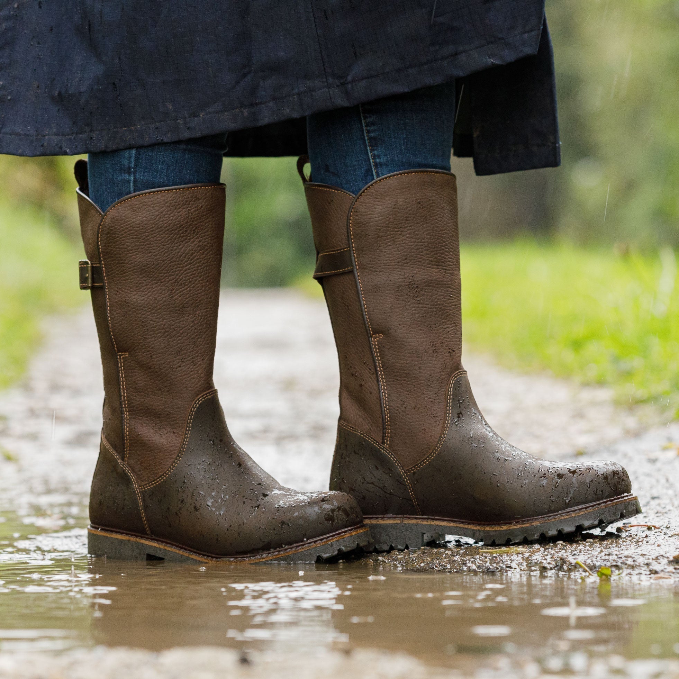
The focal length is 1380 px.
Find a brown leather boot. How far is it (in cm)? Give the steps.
Position in the image: (179, 400)
Opposite edges: (81, 161), (228, 560)
Span in the image = √((228 - 81)² + (560 - 161)²) = 425 px
True span ≈ 44.1 cm
Distance from the camera = focal length · true span / span in the image = 1380 · 44.1 / 425 = 143.2 cm
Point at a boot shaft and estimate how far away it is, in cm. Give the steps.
Position in the image: (155, 315)
Opposite edges: (143, 484), (161, 189)
Span in the image = √((161 - 143)² + (484 - 189)²) = 296 px
True span ≈ 30.7 cm
Distance from the camera = focal length · true span / span in the image = 1380 · 30.7 / 296 = 143.1 cm
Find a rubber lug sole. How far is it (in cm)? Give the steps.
Position in the image: (181, 554)
Opposite edges: (88, 548), (371, 546)
Span in the image = √((371 - 88)² + (548 - 546)²) = 283 px
True span ≈ 29.2 cm
Distance from the camera = focal length · true span / span in the image = 1380 · 29.2 / 283 = 142.4 cm
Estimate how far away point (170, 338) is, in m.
1.426
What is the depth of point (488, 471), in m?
1.429
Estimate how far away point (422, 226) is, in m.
1.440
